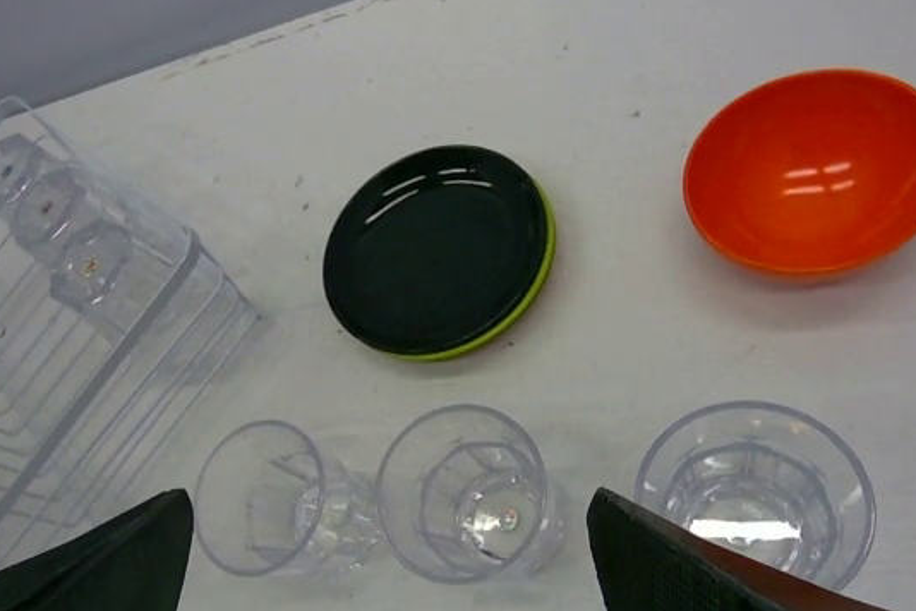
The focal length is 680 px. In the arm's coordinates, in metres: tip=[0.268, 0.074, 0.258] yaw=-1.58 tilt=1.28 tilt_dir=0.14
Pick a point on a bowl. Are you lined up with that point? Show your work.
Bowl: at (807, 174)
Where the gripper would land if lowered vertically: (585, 589)
Offset right in the image ~ 0.138 m
Offset up in the image ~ 0.197 m
Image right, in the arm's axes = (cos(yaw), sin(yaw)) = (cos(-1.58), sin(-1.58)) = (-0.009, -1.000)
Image up, in the arm's axes = (-sin(yaw), cos(yaw)) = (1.000, -0.009)
Move = offset right * image right + offset up * image up = 0.138 * (-0.009, -1.000) + 0.197 * (1.000, -0.009) = (0.196, -0.140) m
New position = tip + move = (0.268, 0.074) + (0.196, -0.140) = (0.464, -0.066) m
Length of the move = sqrt(0.196**2 + (-0.140)**2) = 0.241 m
Lined up (within 0.02 m)? 0.241 >= 0.02, so no
